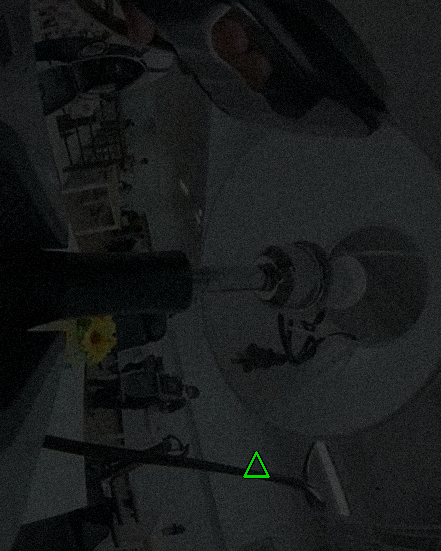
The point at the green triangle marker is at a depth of 314 cm.
